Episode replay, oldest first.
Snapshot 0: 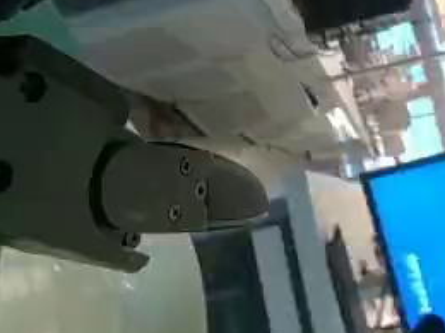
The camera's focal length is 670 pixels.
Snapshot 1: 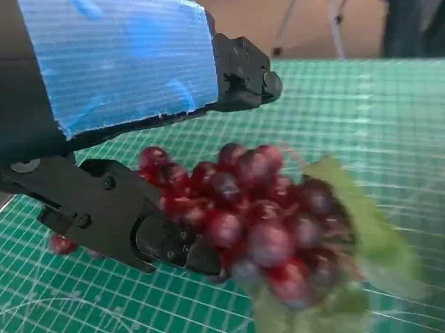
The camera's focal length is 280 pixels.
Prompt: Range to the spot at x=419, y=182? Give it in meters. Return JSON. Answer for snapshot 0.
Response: {"value_m": 1.47}

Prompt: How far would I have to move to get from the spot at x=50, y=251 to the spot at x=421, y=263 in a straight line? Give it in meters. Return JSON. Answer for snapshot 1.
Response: {"value_m": 0.23}

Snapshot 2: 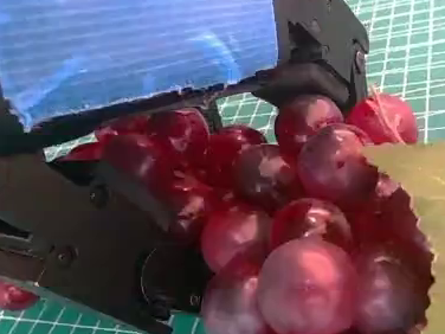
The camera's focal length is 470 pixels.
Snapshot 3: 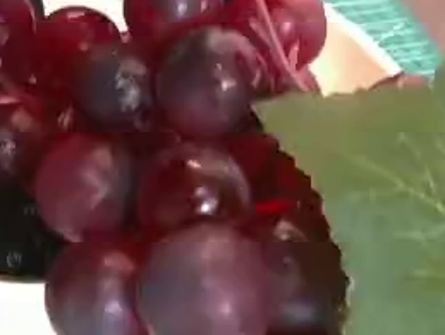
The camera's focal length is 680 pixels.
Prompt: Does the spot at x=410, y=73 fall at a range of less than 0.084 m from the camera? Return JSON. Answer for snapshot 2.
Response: {"value": false}

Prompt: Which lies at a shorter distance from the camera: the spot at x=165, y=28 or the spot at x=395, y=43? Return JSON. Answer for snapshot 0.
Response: {"value": "spot at x=165, y=28"}

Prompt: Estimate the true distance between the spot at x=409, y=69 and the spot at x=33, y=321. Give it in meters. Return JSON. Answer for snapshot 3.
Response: {"value_m": 0.21}

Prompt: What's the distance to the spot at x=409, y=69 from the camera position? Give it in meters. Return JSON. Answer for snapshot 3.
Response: {"value_m": 0.34}

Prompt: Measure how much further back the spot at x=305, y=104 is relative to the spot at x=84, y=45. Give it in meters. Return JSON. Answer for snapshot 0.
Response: {"value_m": 1.76}

